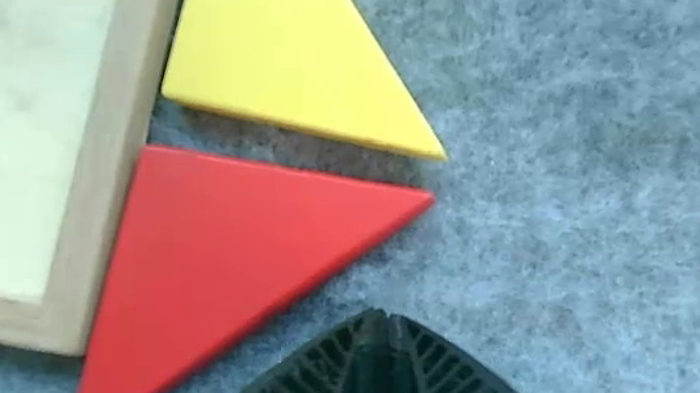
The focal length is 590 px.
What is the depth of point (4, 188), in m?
0.139
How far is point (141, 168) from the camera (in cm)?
13.2
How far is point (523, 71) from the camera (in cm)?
14.2
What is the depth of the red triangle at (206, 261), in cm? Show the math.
True size ≈ 4.5 cm
Endpoints: (138, 163), (252, 328)
Size in the image = √((252 − 138)² + (328 − 163)²) = 201 px
Depth = focal length × true size / size in the image = 590 × 4.5 / 201 = 13.2 cm
